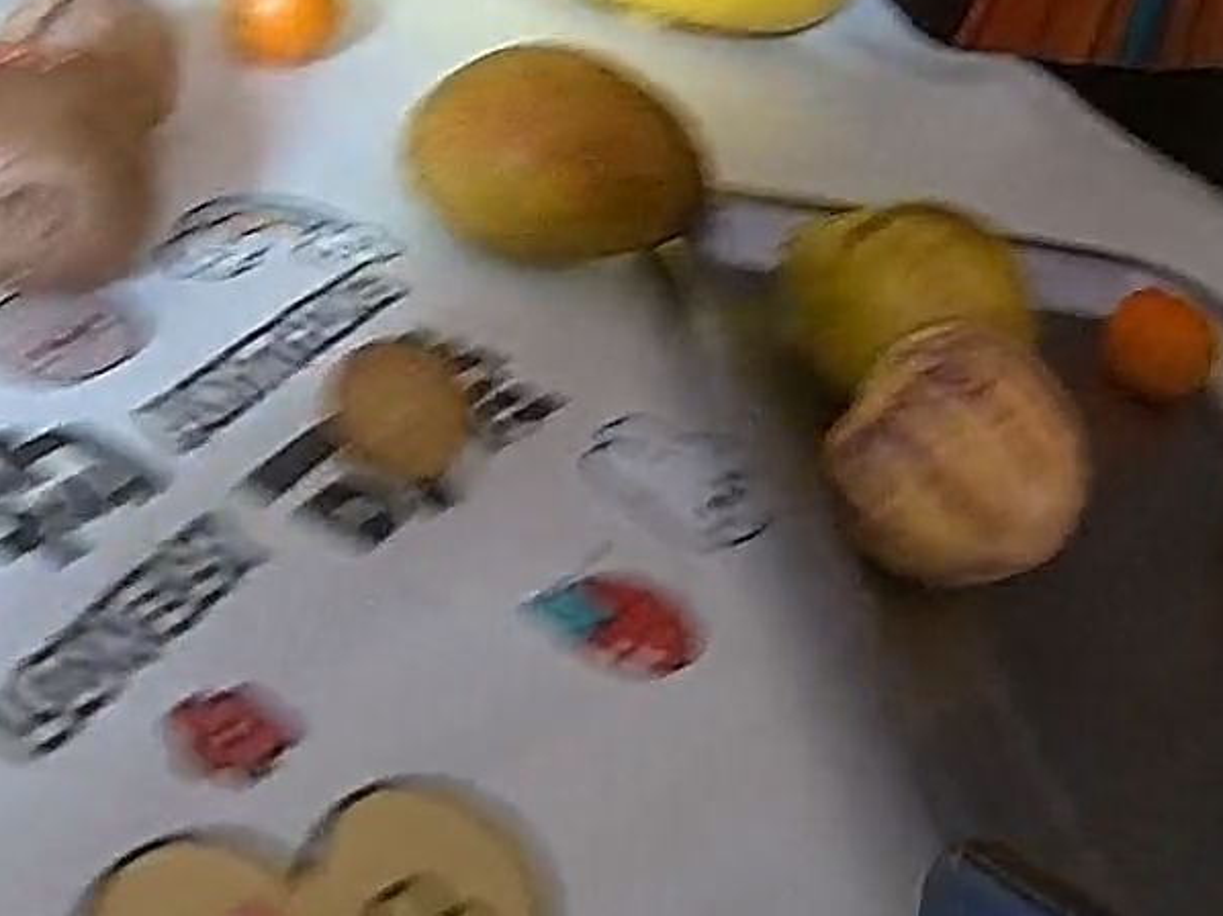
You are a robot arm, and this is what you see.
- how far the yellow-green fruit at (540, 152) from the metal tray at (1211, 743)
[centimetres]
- 19.7 cm
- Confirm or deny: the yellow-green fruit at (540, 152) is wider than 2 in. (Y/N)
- Y
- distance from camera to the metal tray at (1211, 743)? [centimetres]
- 27.9 cm
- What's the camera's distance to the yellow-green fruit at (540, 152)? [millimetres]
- 341 mm
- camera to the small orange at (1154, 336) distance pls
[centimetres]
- 38.4 cm
